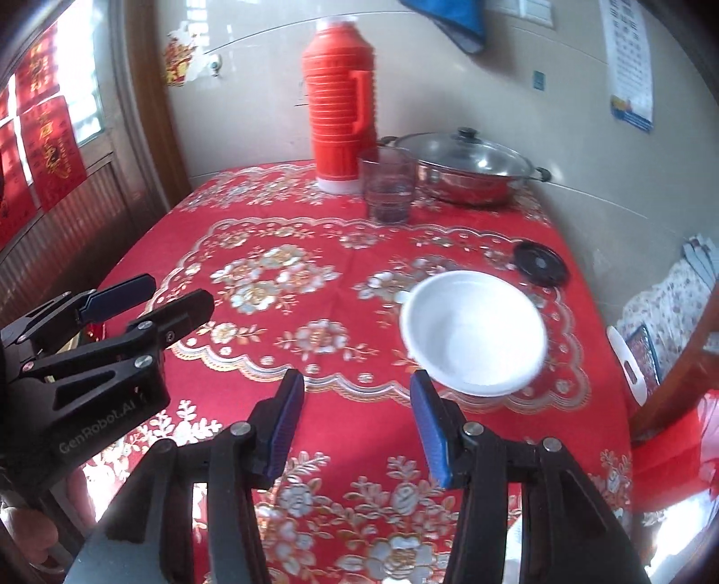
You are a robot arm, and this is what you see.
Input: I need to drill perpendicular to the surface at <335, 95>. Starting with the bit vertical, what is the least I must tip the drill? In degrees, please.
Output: Approx. 89 degrees
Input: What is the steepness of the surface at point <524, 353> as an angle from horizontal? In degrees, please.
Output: Approx. 64 degrees
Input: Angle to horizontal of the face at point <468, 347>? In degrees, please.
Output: Approx. 4 degrees
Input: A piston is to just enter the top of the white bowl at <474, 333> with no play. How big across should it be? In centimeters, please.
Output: Approx. 12.0 centimeters
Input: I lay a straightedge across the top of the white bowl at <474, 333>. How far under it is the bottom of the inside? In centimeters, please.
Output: Approx. 4.4 centimeters
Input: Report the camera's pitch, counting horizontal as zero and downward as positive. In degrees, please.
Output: Approx. 46 degrees
